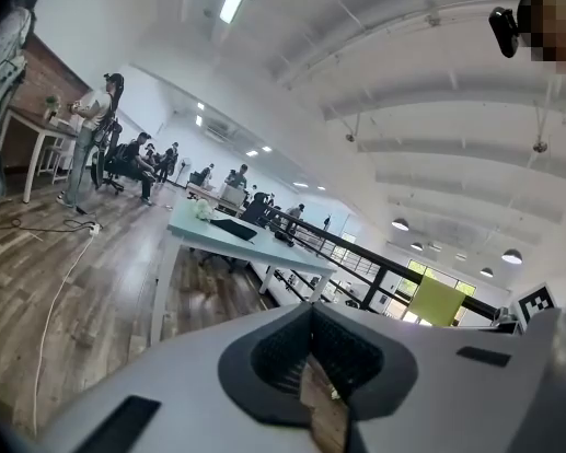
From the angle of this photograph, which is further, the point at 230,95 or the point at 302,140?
the point at 302,140

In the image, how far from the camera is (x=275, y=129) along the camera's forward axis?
3134mm

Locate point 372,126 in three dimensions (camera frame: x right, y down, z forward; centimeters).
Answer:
(198.7, -232.2, 306.8)

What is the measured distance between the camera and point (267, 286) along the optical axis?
1902 millimetres

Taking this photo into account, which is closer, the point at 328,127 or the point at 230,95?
the point at 230,95

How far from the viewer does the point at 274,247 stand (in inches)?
43.60

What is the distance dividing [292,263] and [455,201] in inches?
208.86

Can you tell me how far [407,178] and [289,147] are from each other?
3697 mm

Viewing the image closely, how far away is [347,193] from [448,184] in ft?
9.565

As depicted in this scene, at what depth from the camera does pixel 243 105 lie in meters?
2.703

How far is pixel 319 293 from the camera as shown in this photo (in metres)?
1.308

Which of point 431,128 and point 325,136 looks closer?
point 431,128

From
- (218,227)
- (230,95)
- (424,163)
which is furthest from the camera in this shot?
(424,163)

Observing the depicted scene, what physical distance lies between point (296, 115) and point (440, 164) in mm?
3644

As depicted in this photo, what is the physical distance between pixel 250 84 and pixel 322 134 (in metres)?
1.978

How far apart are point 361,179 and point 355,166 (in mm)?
554

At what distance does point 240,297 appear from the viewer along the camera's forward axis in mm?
1647

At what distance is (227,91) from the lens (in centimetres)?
248.3

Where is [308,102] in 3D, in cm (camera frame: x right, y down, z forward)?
(49.1, -282.8, 318.5)

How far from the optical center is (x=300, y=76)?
2.389 m

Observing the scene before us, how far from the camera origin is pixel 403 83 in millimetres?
1702

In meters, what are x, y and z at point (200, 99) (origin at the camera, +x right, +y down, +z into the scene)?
(-1.497, -2.187, 2.352)

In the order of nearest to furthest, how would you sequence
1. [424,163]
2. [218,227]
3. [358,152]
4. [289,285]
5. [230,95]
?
[218,227]
[289,285]
[230,95]
[424,163]
[358,152]
